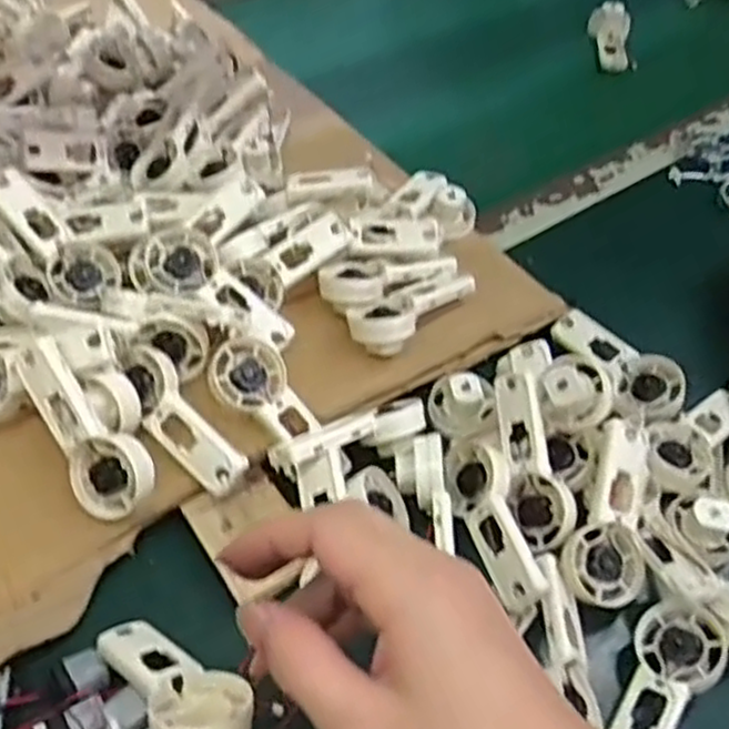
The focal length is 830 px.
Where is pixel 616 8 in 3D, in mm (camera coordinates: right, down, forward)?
(239, -338, 782)

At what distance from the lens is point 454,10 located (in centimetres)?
101.0

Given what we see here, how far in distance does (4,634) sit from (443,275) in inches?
12.15

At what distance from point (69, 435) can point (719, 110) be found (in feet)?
1.971

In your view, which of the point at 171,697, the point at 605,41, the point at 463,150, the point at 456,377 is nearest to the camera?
the point at 171,697

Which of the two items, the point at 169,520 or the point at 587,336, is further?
the point at 587,336

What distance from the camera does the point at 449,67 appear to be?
102.8 centimetres

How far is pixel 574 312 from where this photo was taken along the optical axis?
0.524m

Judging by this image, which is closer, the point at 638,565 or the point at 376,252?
the point at 638,565

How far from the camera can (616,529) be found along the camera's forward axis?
1.348 ft

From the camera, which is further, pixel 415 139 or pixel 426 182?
pixel 415 139

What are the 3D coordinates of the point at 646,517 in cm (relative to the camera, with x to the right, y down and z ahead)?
(14.8, 8.0, 42.8)

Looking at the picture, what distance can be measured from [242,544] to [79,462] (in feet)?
0.484

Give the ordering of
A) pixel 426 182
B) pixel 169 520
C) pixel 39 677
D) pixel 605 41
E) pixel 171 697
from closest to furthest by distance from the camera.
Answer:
1. pixel 171 697
2. pixel 39 677
3. pixel 169 520
4. pixel 426 182
5. pixel 605 41

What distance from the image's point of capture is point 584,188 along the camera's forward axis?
0.638 meters

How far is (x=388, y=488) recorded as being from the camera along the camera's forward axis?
0.431m

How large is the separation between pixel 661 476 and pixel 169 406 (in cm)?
26.0

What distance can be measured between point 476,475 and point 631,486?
0.079 m

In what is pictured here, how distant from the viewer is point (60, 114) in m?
0.549

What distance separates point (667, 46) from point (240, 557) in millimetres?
823

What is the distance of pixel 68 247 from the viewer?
1.600ft

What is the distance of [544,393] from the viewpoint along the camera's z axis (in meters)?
0.431

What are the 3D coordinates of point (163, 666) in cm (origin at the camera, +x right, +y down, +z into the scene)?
(-8.7, 13.1, 36.0)
